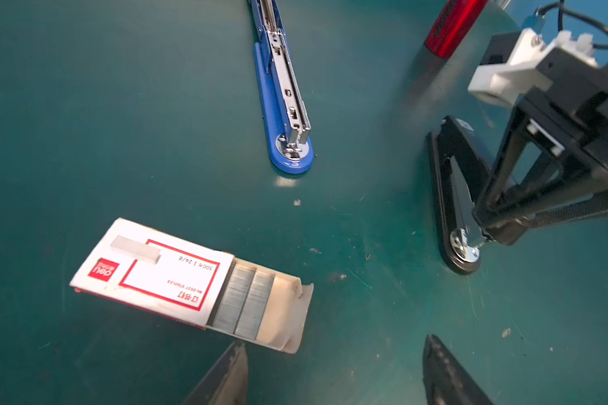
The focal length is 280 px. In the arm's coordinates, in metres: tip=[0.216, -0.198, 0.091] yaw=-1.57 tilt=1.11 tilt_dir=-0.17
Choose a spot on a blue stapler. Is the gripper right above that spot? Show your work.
Blue stapler: at (287, 122)
Going straight down, the gripper lands at: (282, 366)
Gap right in the picture ≈ -0.018 m
Gap up in the picture ≈ 0.145 m
Picture right, in the arm's axes = (cos(yaw), sin(yaw)) = (cos(-1.57), sin(-1.57)) = (0.001, -1.000)
Picture up, in the arm's axes = (-sin(yaw), cos(yaw)) = (1.000, 0.001)
Move = gap right · picture right + gap up · picture up = -0.018 · (0.001, -1.000) + 0.145 · (1.000, 0.001) = (0.145, 0.018) m
New position = tip + move = (0.216, -0.198) + (0.145, 0.018) = (0.361, -0.180) m
Length of the move = √(0.145² + 0.018²) = 0.146 m
Lined up (within 0.02 m)? 0.146 ≥ 0.02, so no
